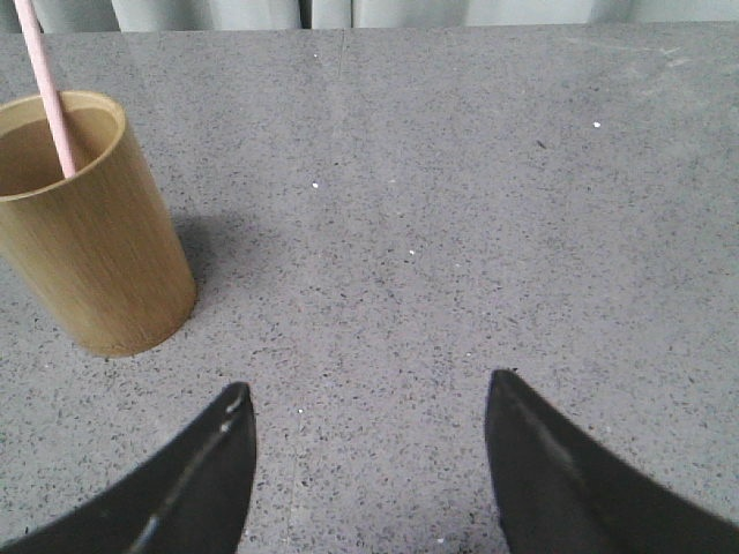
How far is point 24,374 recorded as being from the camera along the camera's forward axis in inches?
12.97

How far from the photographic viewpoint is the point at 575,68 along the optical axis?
0.52 meters

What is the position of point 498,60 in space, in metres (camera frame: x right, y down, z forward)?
(0.123, -0.188, 0.530)

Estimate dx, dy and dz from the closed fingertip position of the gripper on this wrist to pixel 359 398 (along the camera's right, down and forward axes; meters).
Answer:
(-0.006, 0.042, 0.197)

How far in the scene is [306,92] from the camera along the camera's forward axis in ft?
1.66

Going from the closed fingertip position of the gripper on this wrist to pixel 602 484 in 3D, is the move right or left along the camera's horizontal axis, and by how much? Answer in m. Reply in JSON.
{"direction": "right", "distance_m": 0.027}

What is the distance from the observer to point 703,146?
0.44 meters

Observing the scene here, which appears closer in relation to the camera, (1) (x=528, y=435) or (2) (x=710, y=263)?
(1) (x=528, y=435)

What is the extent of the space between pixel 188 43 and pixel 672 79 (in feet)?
1.48

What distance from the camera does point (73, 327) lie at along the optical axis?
31.0 cm

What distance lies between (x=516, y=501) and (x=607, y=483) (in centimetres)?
2.6

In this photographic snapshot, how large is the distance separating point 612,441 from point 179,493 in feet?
0.90

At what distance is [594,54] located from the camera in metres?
0.53

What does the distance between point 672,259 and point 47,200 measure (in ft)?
1.17

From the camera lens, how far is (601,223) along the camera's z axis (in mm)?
392

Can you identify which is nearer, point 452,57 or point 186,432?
point 186,432

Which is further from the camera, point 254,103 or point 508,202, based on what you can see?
point 254,103

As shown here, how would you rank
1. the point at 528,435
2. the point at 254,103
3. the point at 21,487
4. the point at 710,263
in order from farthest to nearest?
the point at 254,103, the point at 710,263, the point at 21,487, the point at 528,435

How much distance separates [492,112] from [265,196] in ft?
0.67

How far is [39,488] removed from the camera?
0.29 m

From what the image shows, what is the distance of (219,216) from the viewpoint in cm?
40.9

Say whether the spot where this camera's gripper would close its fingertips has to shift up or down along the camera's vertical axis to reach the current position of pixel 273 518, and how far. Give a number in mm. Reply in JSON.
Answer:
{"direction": "down", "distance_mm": 90}

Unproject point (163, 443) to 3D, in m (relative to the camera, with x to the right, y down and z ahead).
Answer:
(-0.106, 0.094, 0.300)

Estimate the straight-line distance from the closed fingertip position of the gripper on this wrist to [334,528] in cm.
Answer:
18.1

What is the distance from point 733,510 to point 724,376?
0.243ft

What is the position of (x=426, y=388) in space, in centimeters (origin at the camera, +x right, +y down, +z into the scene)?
(3.4, 6.9, 31.6)

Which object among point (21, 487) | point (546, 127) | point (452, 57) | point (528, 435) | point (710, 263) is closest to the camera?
point (528, 435)
